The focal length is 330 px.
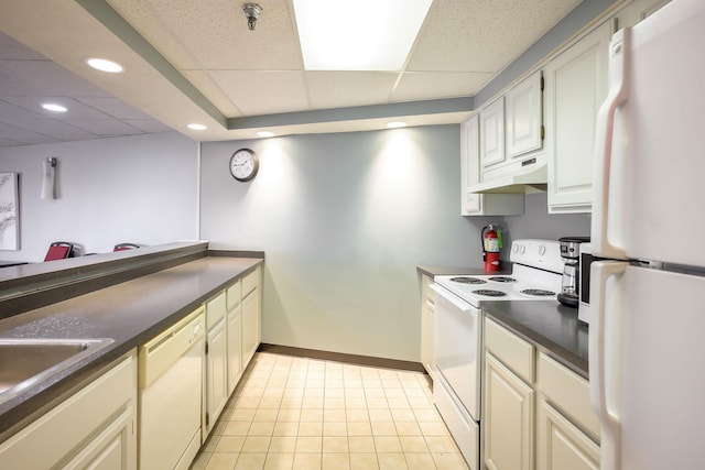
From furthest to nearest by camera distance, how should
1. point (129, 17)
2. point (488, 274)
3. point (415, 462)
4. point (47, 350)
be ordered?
1. point (488, 274)
2. point (415, 462)
3. point (129, 17)
4. point (47, 350)

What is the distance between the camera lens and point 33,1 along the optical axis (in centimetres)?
122

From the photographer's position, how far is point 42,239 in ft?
13.7

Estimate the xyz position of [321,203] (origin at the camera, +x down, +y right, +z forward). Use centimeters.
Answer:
(-30, -30, 312)

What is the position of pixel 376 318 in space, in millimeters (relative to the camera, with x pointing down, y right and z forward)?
(759, 215, 3000)

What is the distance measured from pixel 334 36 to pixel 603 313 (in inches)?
73.7

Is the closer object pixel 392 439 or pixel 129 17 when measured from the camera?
pixel 129 17

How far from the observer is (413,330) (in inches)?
115

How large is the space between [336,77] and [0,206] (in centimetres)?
498

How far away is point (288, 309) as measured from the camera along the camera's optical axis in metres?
3.19

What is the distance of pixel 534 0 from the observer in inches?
57.6

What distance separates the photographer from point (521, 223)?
2.51 meters

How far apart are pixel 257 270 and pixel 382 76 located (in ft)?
6.53

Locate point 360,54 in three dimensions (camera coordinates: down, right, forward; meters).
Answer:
(-1.10, 0.05, 2.02)

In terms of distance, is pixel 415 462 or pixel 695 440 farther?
pixel 415 462

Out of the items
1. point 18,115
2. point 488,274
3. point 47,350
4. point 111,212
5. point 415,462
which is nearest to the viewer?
point 47,350

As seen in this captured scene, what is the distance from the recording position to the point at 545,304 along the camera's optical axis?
5.15ft

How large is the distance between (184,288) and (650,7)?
2356 millimetres

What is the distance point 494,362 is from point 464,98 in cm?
194

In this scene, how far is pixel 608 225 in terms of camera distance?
679 mm

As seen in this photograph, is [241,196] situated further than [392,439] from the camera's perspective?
Yes

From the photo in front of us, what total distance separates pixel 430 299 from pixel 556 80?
1.64 metres

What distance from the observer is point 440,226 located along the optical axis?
2.88 metres
